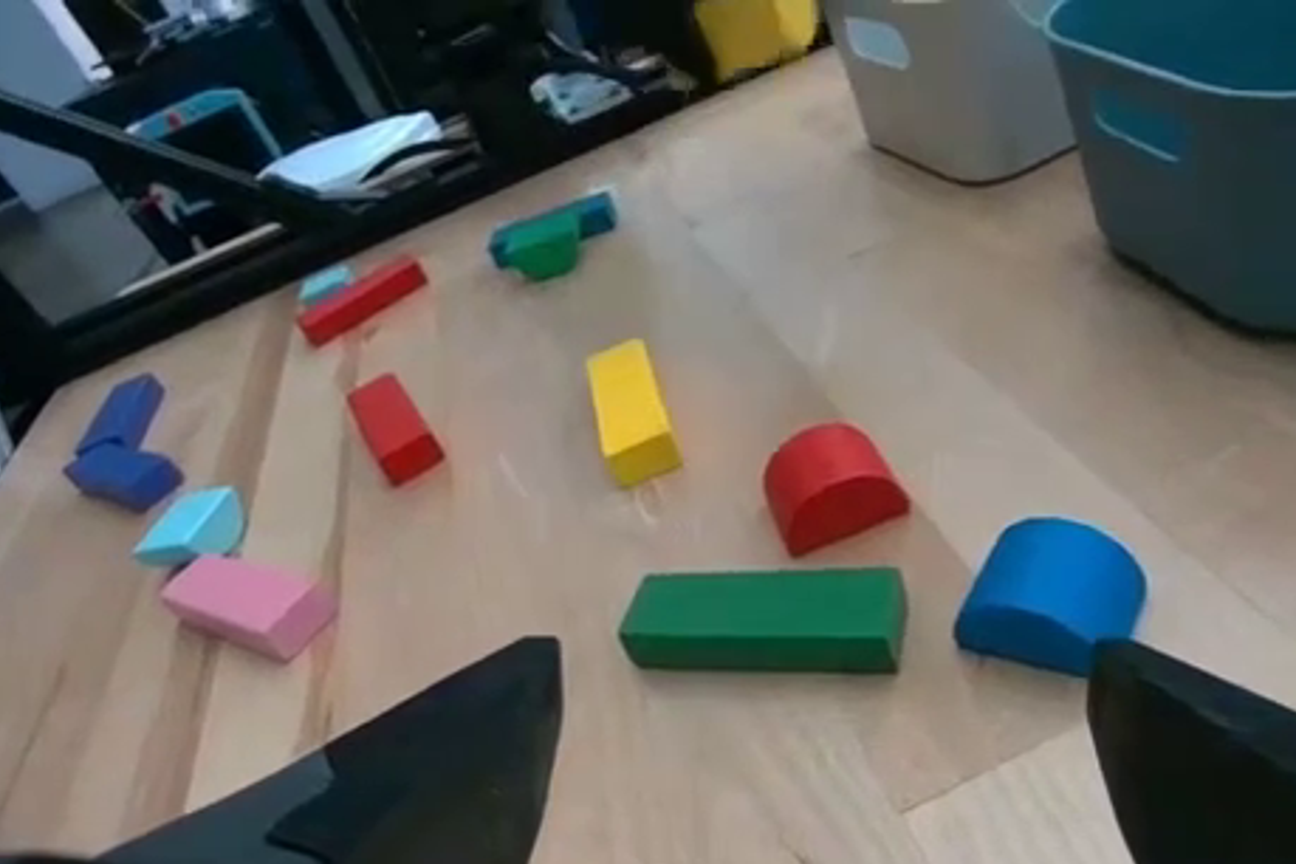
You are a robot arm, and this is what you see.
Pulling a string tight with the blue half-round block at pixel (1057, 594) as the anchor and the green bar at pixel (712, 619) as the far end, which way does it stretch in the image, right or left?
Left

If things can only be pushed leftward in the camera's view, which of the green bar or the blue half-round block at pixel (1057, 594) should be pushed to widen the gap between them?
The green bar

